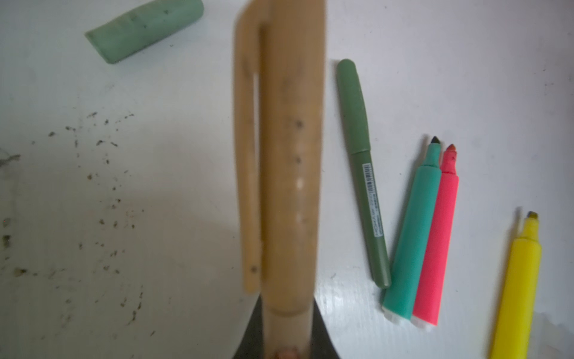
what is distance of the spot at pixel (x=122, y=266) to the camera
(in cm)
Around 9.4 centimeters

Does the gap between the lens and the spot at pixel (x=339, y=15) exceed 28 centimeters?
Nope

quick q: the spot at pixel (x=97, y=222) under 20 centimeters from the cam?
Yep

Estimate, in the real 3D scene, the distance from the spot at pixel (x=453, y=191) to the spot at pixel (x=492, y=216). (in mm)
Around 61 millimeters

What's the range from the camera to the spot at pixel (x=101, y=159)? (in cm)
Around 9.7 centimeters

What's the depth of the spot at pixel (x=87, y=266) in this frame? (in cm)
Around 9.1 centimeters

